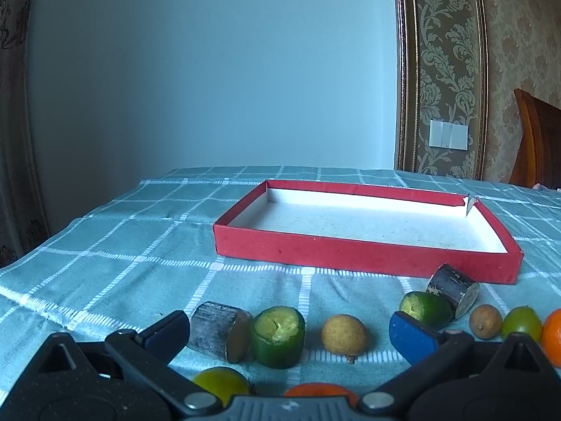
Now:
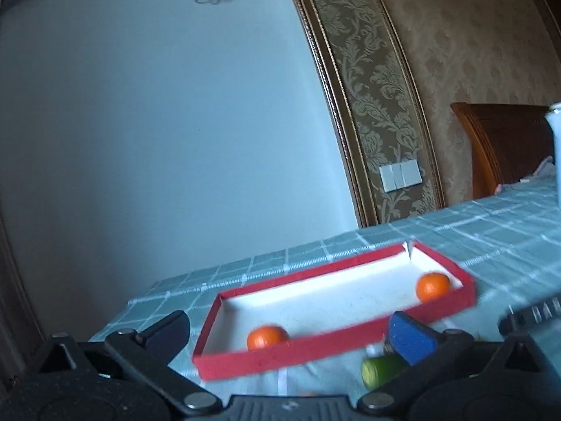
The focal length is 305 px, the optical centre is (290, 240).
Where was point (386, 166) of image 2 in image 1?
[438, 122]
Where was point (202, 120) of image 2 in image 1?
[264, 20]
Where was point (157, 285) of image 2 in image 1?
[174, 172]
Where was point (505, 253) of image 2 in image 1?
[545, 244]
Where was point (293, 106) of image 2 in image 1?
[362, 33]
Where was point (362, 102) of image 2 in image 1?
[432, 53]
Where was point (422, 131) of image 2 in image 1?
[481, 101]
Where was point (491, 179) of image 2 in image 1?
[532, 174]
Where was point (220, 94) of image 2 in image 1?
[289, 1]
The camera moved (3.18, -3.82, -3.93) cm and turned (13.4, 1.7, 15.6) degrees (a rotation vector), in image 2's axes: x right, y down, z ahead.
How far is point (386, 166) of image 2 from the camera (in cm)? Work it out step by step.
Match in image 1: (438, 122)
Lens distortion: too large to triangulate
Estimated depth ≈ 100.3 cm
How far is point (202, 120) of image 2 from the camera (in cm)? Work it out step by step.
Match in image 1: (264, 20)
Lens distortion: too large to triangulate
Estimated depth ≈ 90.6 cm
